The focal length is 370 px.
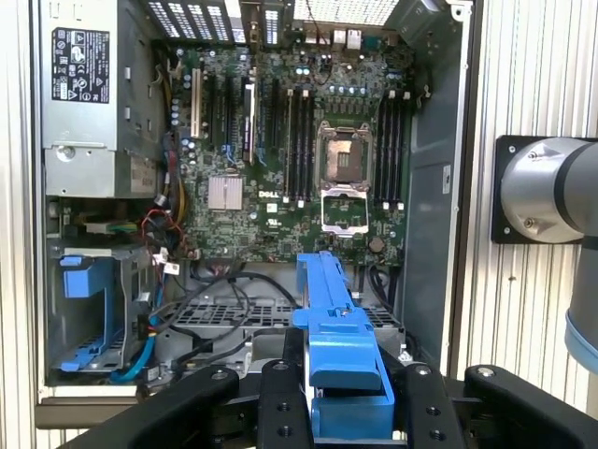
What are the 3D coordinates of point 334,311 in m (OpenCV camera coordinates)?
(0.015, 0.034, 0.154)

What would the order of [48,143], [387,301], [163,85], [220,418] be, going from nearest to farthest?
[220,418] < [48,143] < [163,85] < [387,301]

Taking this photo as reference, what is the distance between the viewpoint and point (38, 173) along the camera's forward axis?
338mm

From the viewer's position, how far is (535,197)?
499mm

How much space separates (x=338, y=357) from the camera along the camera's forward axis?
117 mm

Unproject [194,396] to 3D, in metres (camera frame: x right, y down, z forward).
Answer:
(-0.028, 0.045, 0.099)

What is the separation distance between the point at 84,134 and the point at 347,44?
12.92 inches

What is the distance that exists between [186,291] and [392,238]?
299 millimetres

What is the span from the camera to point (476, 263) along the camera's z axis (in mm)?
568

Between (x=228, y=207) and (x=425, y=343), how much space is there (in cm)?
30.2

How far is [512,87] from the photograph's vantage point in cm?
55.1

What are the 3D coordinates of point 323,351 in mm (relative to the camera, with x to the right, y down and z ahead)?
(8, 39, 119)

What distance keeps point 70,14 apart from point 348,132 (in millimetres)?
333

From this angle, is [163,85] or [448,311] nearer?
[448,311]

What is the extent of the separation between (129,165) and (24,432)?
0.459 m

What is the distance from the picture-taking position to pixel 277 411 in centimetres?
9.0

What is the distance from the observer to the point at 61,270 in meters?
0.364

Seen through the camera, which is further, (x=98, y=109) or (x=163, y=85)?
(x=163, y=85)

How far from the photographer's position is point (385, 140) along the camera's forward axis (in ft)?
1.688

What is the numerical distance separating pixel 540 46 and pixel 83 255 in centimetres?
67.4

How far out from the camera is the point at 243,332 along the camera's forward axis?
0.438 meters

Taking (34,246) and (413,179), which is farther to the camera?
(413,179)

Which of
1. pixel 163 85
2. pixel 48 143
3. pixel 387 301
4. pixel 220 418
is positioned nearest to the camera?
pixel 220 418
